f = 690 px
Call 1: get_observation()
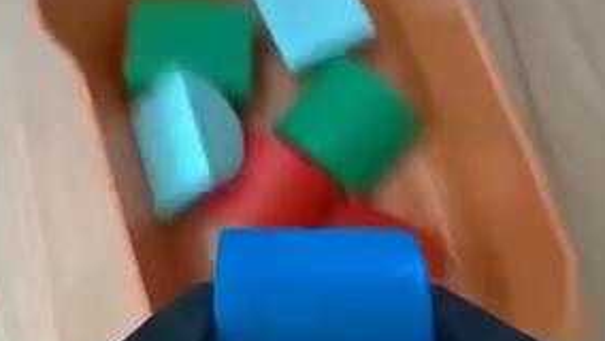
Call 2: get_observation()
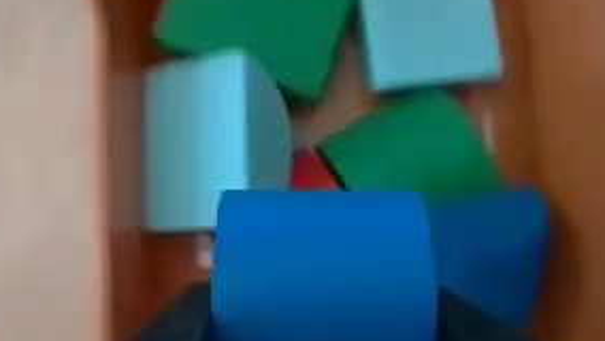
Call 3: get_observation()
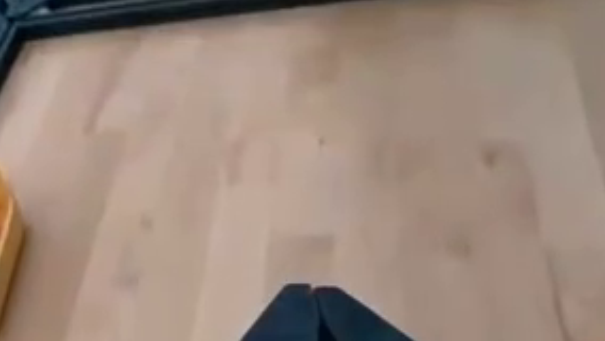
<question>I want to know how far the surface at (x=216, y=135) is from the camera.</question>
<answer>59.2 cm</answer>
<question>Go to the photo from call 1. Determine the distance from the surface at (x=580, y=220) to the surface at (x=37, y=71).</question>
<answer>18.9 cm</answer>
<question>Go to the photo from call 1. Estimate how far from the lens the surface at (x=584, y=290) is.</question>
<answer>20.7 cm</answer>
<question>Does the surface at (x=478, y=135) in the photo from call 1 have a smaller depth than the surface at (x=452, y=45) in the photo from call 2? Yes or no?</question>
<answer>No</answer>
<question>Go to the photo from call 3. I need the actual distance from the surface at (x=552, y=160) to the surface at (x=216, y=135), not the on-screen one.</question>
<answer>26.7 cm</answer>
